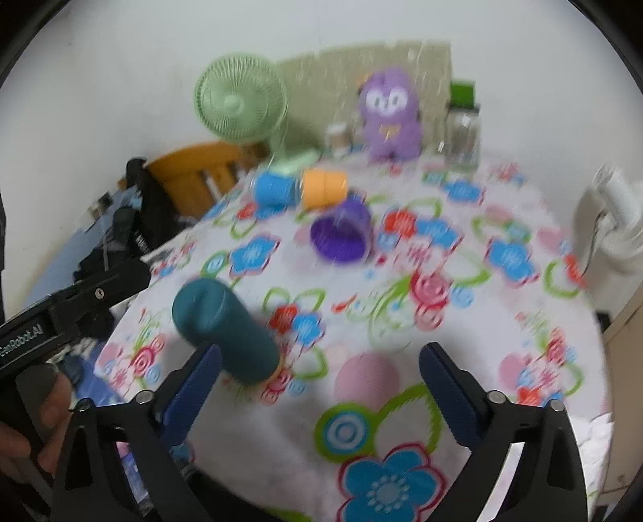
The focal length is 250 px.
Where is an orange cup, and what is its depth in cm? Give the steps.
Pixel: (322, 187)
Opposite edges: (302, 189), (348, 189)
Span in pixels = 348 - 302 = 46 px
Real span ≈ 7.2 cm
Distance from the camera = focal length · real span / span in pixels = 250 · 7.2 / 46 = 39.1 cm
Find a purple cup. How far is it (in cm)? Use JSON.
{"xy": [342, 234], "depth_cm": 32.9}
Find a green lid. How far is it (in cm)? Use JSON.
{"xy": [463, 91], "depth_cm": 30.3}
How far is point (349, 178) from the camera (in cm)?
47.4
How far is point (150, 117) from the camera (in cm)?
65.5
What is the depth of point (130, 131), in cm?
71.8
